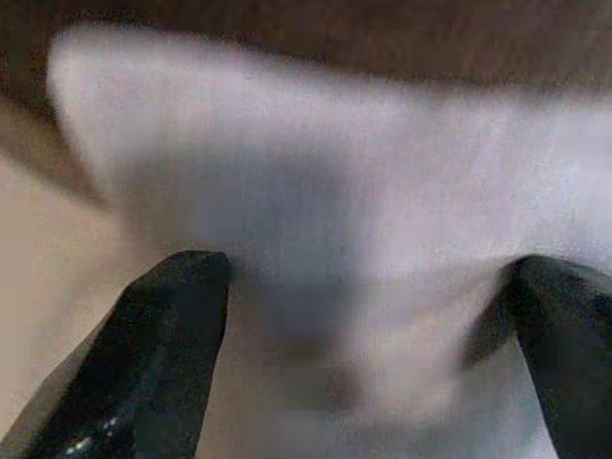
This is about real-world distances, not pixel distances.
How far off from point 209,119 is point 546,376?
0.072 meters

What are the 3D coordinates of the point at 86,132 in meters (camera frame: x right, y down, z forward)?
(-0.042, -0.018, 0.103)

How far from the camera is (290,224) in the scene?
0.096 meters

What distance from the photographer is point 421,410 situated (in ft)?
0.343

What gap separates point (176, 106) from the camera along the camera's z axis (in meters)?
0.096

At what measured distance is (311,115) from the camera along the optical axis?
0.091 m

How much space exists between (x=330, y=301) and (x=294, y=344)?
0.49 inches

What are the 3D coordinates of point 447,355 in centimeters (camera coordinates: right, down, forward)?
(2.7, 2.4, 10.0)

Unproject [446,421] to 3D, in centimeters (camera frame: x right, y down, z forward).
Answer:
(2.8, 3.8, 10.5)

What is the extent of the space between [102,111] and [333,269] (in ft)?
0.172

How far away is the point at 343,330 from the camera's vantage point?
3.87 inches

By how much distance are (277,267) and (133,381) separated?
0.037 meters

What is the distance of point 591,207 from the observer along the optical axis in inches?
3.70

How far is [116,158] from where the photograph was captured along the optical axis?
0.104 m

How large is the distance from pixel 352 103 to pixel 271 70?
0.015 metres

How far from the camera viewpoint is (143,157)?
102 millimetres

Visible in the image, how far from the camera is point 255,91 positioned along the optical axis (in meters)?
0.092
